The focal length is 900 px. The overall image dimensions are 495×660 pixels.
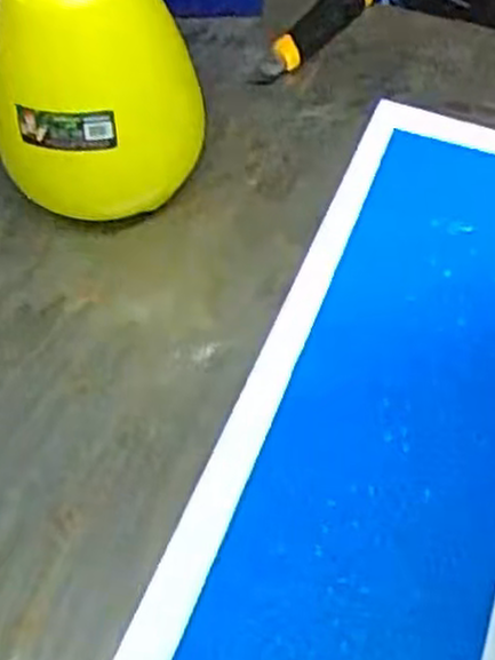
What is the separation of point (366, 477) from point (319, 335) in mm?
100

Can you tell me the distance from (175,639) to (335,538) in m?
0.098

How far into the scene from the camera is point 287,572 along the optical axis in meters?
0.501

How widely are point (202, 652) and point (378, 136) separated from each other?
1.225 feet

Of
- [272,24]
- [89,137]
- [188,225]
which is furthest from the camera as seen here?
[272,24]

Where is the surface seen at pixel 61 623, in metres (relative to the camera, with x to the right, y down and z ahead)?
(-0.097, 0.151, 0.496)

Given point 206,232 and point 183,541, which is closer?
point 183,541

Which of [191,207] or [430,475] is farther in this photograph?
[191,207]

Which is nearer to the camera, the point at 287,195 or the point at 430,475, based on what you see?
the point at 430,475

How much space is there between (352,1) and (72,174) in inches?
13.10

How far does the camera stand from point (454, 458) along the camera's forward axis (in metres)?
0.527

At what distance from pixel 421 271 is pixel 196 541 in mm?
232

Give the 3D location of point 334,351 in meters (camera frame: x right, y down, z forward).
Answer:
(0.055, 0.013, 0.574)

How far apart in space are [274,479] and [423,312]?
0.152m

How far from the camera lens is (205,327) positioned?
1.971ft

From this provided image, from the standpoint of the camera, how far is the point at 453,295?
0.596 m

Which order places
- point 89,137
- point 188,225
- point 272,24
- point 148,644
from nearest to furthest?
point 148,644 → point 89,137 → point 188,225 → point 272,24

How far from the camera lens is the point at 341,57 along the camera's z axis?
73.0 cm

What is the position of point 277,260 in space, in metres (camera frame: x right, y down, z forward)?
(0.021, -0.050, 0.639)

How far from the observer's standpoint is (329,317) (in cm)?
59.2

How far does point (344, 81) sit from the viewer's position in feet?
2.358

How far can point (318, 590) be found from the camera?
0.496m

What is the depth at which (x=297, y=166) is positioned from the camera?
68.1cm
